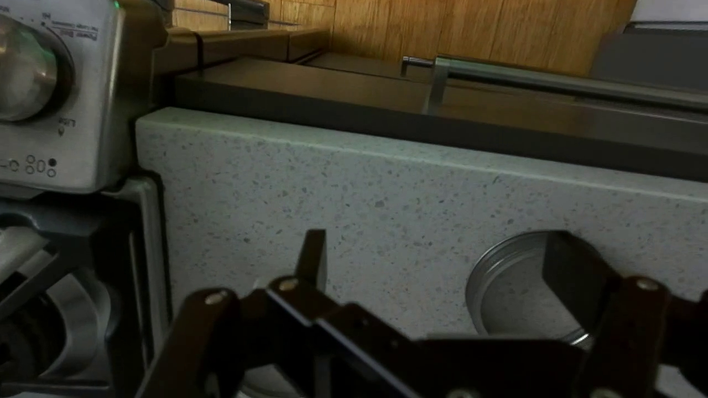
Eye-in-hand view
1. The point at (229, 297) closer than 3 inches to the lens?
No.
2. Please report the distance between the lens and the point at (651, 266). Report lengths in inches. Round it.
10 inches.
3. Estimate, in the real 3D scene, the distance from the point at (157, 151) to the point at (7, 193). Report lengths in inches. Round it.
3 inches.
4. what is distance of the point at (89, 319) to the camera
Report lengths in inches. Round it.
13 inches.
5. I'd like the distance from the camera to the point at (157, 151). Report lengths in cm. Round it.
24 centimetres.
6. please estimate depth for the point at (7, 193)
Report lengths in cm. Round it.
22 centimetres.
